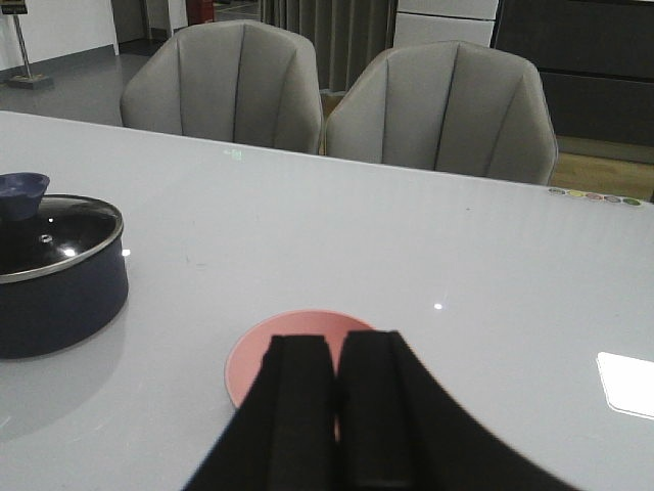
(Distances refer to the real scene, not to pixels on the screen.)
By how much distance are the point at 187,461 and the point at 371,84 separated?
2.995ft

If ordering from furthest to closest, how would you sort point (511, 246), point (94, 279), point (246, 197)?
point (246, 197), point (511, 246), point (94, 279)

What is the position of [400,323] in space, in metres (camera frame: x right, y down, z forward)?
(0.079, 0.094, 0.524)

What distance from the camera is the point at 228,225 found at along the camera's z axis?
0.688 meters

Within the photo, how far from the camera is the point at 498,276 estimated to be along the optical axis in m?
0.607

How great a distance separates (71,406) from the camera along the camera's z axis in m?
0.414

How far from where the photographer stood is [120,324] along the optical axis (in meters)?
0.503

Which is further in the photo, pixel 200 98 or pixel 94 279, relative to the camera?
pixel 200 98

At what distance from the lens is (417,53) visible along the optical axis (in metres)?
1.126

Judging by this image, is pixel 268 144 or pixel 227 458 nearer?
pixel 227 458

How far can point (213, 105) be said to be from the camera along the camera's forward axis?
4.046ft

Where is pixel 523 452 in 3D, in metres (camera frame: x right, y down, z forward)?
(0.155, 0.170, 0.396)

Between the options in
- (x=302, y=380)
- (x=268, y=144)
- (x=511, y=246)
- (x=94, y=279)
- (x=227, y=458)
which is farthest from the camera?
(x=268, y=144)

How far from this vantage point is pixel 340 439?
0.273 feet

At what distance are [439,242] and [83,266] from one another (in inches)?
16.96

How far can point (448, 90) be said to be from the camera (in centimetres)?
112.5

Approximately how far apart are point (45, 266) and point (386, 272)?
357 millimetres

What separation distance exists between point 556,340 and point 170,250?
17.69 inches

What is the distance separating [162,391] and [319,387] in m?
0.383

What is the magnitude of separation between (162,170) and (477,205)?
0.513m

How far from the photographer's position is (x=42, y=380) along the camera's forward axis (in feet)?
1.437

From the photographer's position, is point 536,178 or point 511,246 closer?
point 511,246

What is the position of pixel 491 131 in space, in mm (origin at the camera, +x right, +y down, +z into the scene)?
(354, -217, 1075)
